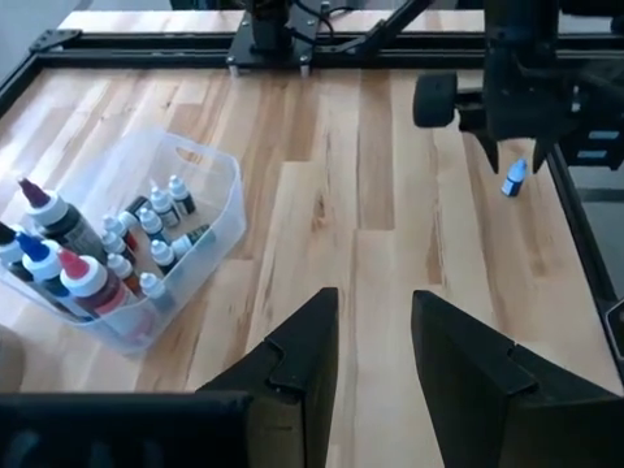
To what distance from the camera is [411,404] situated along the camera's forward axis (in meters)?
0.34

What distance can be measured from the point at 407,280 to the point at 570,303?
155 millimetres

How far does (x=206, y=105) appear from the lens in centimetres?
61.5

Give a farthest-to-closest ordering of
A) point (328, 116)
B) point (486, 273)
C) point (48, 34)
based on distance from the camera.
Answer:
1. point (48, 34)
2. point (328, 116)
3. point (486, 273)

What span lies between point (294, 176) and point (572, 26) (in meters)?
0.51

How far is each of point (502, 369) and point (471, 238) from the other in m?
0.40

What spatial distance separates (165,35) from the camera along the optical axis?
0.71 meters

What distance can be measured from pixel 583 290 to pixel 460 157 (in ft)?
0.69

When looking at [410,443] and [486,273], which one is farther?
[486,273]

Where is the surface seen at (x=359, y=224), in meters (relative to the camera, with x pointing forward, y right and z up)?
(0.460, 0.053, 0.011)

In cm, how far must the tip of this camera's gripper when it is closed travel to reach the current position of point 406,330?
28.8

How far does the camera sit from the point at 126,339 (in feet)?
1.19

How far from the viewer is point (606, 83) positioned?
0.32 m

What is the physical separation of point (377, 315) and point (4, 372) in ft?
1.04

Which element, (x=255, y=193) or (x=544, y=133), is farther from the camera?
(x=255, y=193)

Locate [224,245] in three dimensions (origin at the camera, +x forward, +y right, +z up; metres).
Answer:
(0.427, -0.086, -0.011)

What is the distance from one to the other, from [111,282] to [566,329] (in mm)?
395

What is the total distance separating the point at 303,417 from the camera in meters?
0.06

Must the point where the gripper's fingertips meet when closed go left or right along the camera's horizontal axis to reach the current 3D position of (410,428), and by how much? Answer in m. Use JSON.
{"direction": "right", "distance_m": 0.060}

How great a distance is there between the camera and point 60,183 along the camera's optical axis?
1.757 ft

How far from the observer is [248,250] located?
45.0cm

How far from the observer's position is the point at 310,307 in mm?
93

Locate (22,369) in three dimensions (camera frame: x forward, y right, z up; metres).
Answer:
(0.381, -0.251, -0.118)

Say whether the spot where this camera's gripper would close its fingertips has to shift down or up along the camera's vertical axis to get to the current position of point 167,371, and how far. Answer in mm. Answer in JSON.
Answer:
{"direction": "down", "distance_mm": 100}

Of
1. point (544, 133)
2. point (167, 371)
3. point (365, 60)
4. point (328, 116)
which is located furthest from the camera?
point (365, 60)

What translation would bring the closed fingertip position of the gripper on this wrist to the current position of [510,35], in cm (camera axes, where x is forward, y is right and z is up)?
(20.6, 13.5, 17.4)

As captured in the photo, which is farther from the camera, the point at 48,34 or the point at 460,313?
the point at 48,34
